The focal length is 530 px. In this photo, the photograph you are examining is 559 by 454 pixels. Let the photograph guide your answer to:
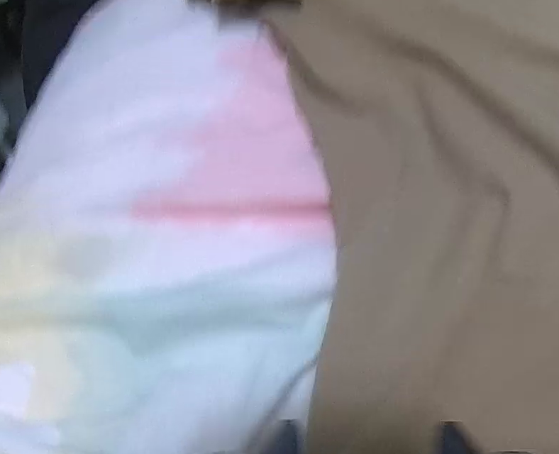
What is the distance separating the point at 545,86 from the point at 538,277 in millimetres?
183

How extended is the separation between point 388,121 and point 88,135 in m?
0.280

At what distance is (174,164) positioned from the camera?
1.474ft

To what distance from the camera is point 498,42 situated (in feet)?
1.419

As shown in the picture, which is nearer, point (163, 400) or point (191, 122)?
point (163, 400)

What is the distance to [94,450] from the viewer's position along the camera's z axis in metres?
0.335

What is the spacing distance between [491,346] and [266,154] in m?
0.234

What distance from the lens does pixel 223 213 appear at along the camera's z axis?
0.412 metres

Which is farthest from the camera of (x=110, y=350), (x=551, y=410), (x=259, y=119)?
(x=259, y=119)

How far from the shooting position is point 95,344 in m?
0.378

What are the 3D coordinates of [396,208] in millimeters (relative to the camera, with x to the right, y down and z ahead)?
(85, -14, 385)

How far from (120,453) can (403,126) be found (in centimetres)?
33.0

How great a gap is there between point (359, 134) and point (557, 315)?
0.694 feet

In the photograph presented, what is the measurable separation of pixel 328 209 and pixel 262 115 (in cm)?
11.8

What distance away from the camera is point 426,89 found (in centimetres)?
43.4

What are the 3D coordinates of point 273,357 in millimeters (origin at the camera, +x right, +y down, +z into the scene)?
(-5, 88, 351)

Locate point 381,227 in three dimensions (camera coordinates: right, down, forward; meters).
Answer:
(0.073, 0.000, 0.379)

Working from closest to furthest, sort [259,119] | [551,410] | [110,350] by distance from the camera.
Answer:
[551,410] < [110,350] < [259,119]

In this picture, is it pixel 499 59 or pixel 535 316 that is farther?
pixel 499 59

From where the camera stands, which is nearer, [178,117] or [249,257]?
[249,257]

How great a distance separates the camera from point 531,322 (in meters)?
0.321

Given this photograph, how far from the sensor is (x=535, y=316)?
322 mm

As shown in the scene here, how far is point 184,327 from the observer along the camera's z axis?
373 millimetres
